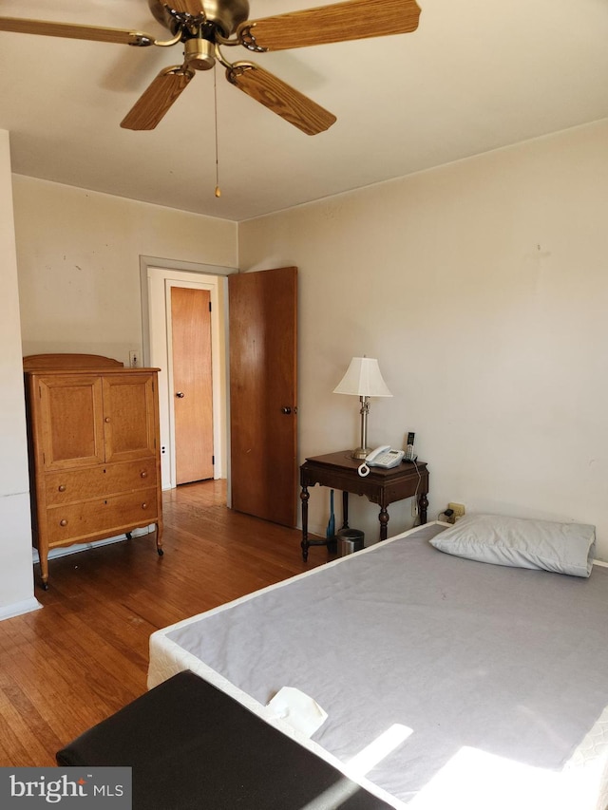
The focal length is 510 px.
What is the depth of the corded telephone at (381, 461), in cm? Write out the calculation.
Edge pixels: (357, 469), (404, 454)
Physical size across the view: about 30.5 cm
Size in pixels = sqrt((404 - 357)^2 + (469 - 454)^2) = 49 px
Distance from the camera = focal length * physical size / size in pixels = 510 * 30.5 / 49 = 317.4 cm
